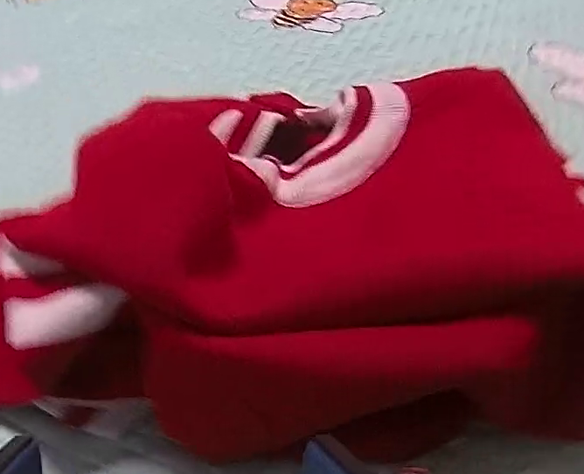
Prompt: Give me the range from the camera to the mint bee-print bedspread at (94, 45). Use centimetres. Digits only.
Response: 60.7

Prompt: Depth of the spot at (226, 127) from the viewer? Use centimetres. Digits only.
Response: 37.7

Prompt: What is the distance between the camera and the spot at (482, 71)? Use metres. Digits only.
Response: 0.437

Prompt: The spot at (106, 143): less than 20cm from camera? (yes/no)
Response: no

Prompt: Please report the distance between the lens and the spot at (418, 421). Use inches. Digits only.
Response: 10.8

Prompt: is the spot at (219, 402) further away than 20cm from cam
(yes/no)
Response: yes

